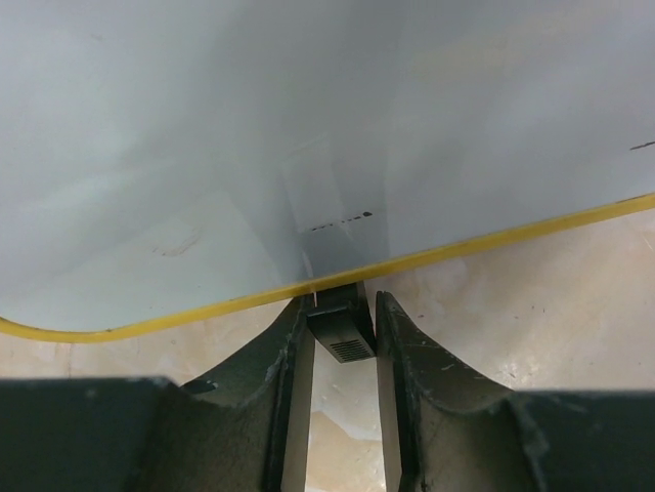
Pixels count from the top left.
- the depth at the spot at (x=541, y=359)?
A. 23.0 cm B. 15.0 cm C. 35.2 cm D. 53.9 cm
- B
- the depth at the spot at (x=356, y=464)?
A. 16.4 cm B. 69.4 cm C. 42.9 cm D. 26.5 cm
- A
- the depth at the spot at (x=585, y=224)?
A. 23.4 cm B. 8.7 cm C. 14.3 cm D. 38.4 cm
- C
